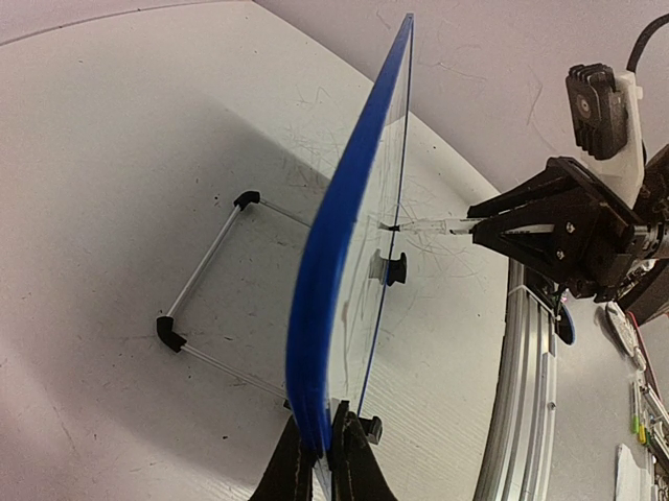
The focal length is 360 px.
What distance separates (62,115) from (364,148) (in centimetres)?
34.1

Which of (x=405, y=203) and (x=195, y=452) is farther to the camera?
(x=405, y=203)

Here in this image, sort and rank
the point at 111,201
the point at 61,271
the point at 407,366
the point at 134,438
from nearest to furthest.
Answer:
the point at 134,438, the point at 61,271, the point at 111,201, the point at 407,366

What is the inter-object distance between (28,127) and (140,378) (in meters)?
0.250

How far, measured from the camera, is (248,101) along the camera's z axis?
0.409 meters

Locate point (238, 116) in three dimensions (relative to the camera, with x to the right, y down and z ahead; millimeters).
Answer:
(-100, -147, 383)

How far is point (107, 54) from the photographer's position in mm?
336

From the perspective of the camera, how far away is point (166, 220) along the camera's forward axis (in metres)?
0.264

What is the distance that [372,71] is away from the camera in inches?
26.28

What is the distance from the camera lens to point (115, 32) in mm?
368

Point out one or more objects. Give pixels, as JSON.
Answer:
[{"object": "wire stand", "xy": [203, 262]}]

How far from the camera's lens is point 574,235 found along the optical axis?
0.612 ft

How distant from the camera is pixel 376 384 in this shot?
0.274 metres

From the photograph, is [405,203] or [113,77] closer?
[113,77]

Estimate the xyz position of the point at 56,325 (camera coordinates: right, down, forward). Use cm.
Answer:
(-17.1, 5.2, 17.8)

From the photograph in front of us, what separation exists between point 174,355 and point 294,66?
1.588 ft

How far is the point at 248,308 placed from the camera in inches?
10.19

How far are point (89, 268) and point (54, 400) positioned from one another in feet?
0.309
